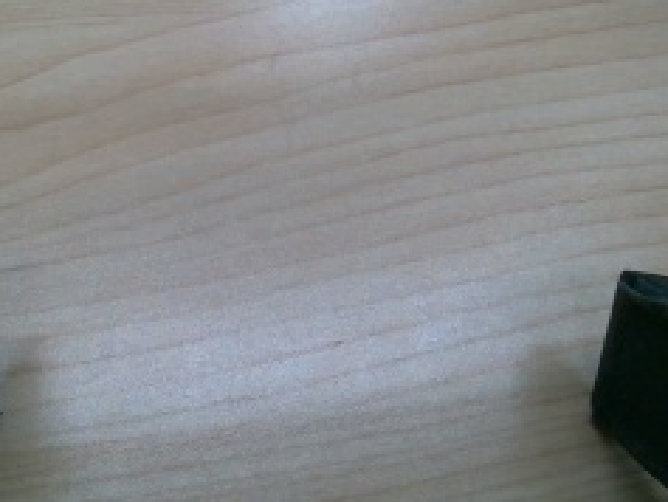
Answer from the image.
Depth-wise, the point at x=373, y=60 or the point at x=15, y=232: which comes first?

The point at x=15, y=232 is closer to the camera.

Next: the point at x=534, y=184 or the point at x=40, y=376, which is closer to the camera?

The point at x=40, y=376, by the look of it.

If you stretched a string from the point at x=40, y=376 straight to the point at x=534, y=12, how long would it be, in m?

Approximately 0.125 m.

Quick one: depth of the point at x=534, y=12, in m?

About 0.143 m from the camera.

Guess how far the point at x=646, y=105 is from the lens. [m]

About 0.134 m.

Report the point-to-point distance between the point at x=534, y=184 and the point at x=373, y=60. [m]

About 0.041 m.

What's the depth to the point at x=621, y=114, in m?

Looks like 0.132 m.

